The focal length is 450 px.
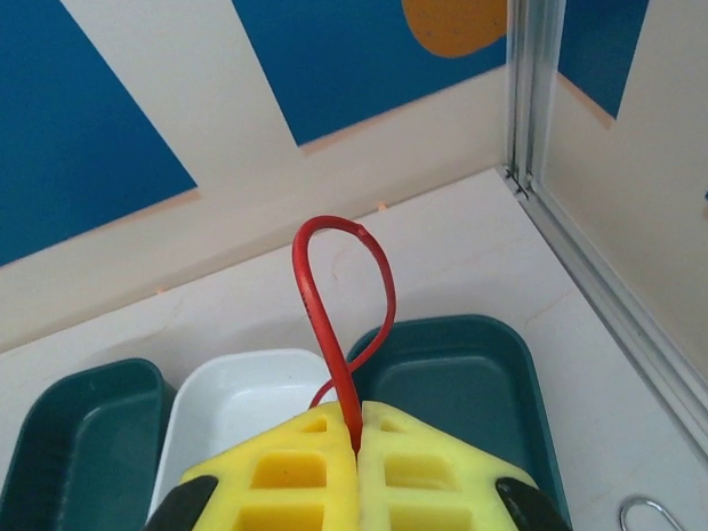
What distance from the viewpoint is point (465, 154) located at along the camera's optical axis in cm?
58.4

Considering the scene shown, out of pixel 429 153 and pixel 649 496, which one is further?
pixel 429 153

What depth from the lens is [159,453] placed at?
428mm

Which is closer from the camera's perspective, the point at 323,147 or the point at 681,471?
the point at 681,471

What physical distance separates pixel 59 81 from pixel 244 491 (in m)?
0.457

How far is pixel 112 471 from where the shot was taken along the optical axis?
47.5 cm

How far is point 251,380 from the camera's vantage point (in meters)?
0.472

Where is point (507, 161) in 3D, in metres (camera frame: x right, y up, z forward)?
(0.204, 0.138, 0.598)

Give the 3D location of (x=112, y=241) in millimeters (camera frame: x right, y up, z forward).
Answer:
(-293, 29, 540)

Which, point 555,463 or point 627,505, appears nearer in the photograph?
point 555,463

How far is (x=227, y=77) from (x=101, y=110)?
124 mm

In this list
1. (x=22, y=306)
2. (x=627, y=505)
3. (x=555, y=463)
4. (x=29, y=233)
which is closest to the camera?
(x=555, y=463)

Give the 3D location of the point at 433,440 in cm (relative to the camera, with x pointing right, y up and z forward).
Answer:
(1.3, -2.9, 7.5)

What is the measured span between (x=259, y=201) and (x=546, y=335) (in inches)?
14.11

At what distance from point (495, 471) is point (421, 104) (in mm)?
497

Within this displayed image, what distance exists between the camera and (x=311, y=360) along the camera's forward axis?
0.432 meters

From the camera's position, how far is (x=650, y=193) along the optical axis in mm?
402

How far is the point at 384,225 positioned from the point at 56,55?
37.8 centimetres

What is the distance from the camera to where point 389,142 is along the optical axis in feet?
1.767

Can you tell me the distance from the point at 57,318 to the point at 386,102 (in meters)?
0.524

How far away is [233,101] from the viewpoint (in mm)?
450

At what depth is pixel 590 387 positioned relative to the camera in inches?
16.09

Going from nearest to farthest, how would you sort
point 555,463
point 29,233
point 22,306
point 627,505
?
point 555,463, point 627,505, point 29,233, point 22,306
